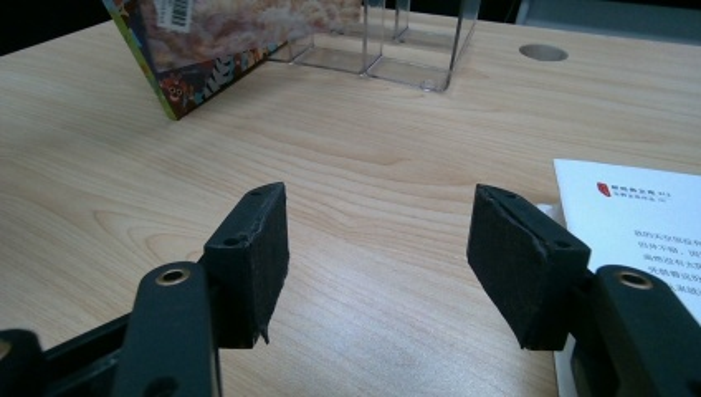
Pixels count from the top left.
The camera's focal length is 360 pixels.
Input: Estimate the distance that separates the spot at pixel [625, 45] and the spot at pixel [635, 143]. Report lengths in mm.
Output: 217 mm
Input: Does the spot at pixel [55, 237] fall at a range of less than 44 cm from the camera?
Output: yes
